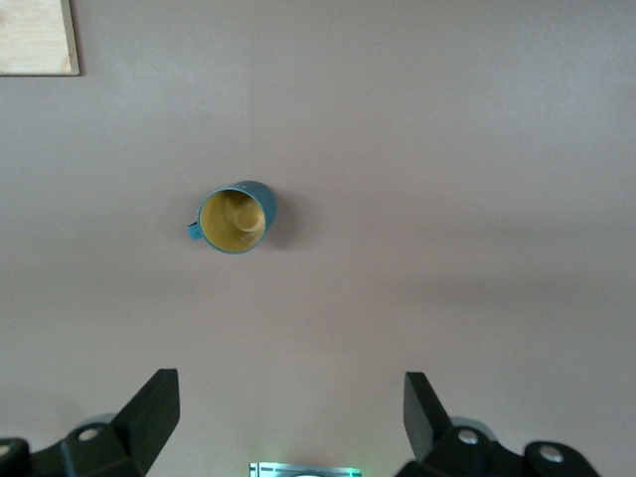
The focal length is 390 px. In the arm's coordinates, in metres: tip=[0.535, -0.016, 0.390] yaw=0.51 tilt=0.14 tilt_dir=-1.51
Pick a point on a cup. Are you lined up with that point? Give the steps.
Cup: pixel (238, 219)
Going straight down, the gripper lands at: (327, 214)
Offset right in the picture ≈ -0.128 m
Offset up in the picture ≈ -0.006 m
Picture right, in the arm's axes = (cos(yaw), sin(yaw)) = (cos(0.51), sin(0.51)) = (0.873, 0.488)
Picture up, in the arm's axes = (-sin(yaw), cos(yaw)) = (-0.488, 0.873)
Move = offset right × picture right + offset up × picture up = -0.128 × (0.873, 0.488) + (-0.006) × (-0.488, 0.873) = (-0.109, -0.068) m
New position = tip + move = (0.535, -0.016) + (-0.109, -0.068) = (0.426, -0.084) m
Distance to move = √((-0.109)² + (-0.068)²) = 0.128 m
Lined up (within 0.02 m)? 0.128 ≥ 0.02, so no
